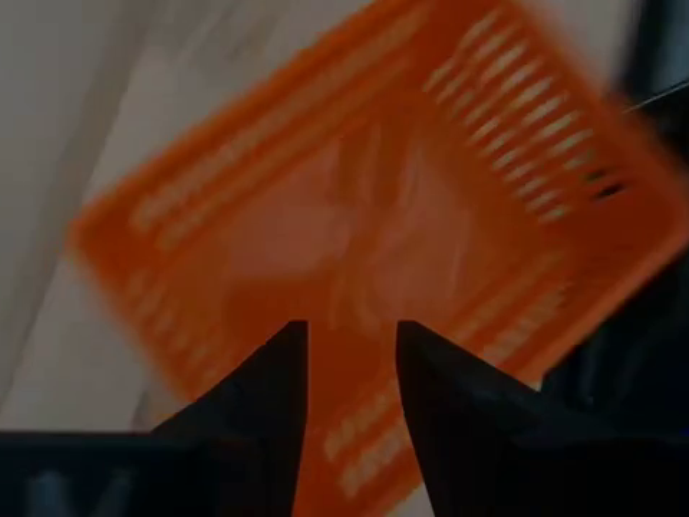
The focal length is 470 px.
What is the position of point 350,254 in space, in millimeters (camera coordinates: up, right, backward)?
(1, 2, -189)

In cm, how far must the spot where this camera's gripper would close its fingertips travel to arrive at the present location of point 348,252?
8.3

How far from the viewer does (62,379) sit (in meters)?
0.165

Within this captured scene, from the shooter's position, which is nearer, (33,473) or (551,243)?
(33,473)

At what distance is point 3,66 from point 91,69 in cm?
3.3

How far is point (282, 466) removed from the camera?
70 mm

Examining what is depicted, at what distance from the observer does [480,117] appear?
0.648ft

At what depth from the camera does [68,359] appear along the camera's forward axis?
6.54 inches

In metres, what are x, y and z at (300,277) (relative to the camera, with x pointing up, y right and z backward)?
(-0.008, -0.018, -0.185)

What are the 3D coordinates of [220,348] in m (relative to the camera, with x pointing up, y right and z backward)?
(-0.035, -0.048, -0.176)

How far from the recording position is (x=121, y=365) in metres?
0.169

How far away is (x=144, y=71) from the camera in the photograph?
0.597ft

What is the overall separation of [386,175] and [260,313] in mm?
76

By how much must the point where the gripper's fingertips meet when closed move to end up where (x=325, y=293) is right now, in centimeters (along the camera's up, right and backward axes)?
(0.6, -1.1, -7.6)

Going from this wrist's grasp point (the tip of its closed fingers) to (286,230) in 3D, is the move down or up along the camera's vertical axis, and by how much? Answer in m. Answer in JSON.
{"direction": "up", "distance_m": 0.031}

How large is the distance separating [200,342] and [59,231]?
0.069m

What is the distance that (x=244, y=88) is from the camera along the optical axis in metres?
0.189

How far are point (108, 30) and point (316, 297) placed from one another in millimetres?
136

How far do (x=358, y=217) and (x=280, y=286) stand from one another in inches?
1.66

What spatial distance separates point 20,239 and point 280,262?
3.89 inches

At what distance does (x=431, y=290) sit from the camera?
19.3 cm

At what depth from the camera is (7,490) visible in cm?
3.3

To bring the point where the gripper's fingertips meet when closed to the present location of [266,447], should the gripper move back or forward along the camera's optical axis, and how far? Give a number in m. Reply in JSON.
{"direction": "back", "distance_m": 0.053}

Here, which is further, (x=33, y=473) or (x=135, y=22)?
(x=135, y=22)
